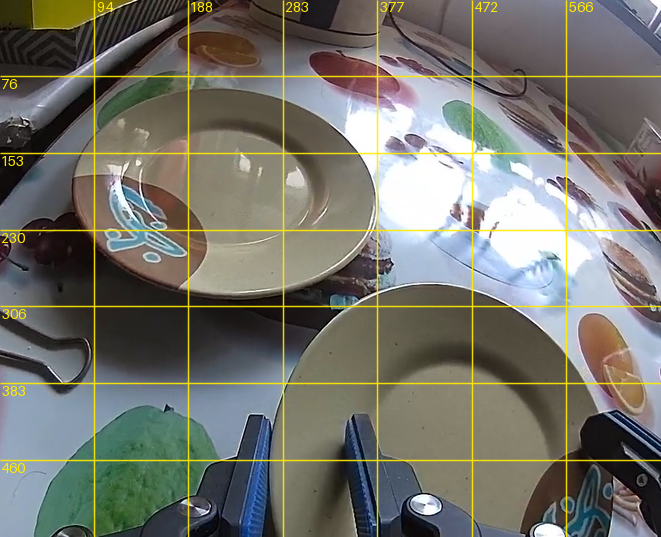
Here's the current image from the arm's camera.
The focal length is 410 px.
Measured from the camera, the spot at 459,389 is 5.8 inches away.
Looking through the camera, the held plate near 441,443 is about 5.2 inches away.
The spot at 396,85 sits 13.7 inches from the camera.
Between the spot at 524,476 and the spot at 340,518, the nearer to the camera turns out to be the spot at 340,518.
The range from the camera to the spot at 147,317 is 6.0 inches.
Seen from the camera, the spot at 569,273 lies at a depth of 10.2 inches.
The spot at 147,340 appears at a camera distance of 5.7 inches.
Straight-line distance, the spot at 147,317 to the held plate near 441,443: 4.8 inches.
